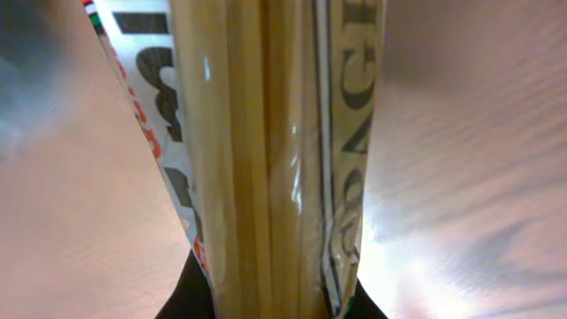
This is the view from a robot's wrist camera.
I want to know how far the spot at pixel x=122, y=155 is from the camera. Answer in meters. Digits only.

0.154

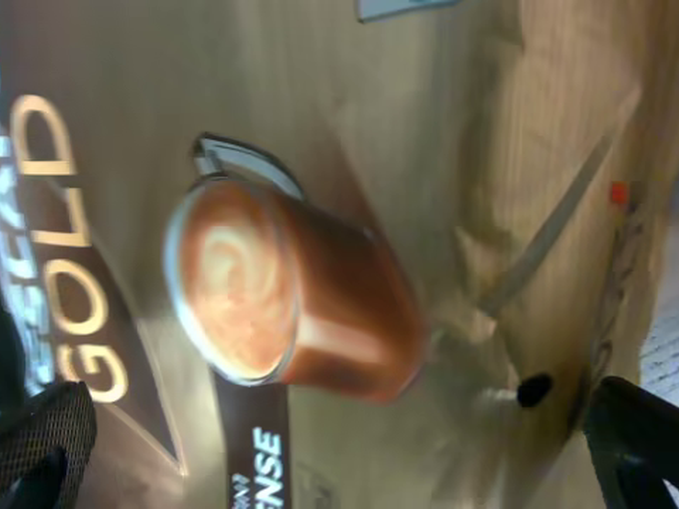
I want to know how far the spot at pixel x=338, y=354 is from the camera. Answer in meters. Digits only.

0.091

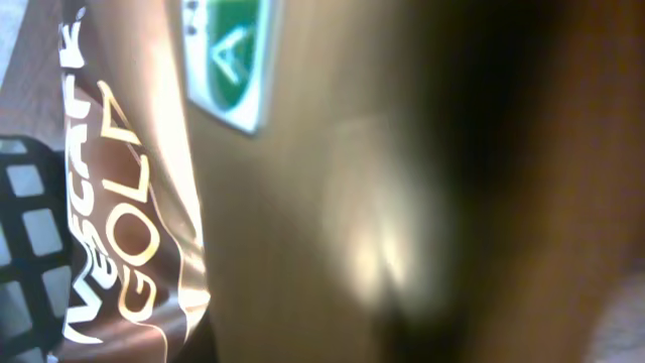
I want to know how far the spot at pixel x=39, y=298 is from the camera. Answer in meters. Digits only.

0.170

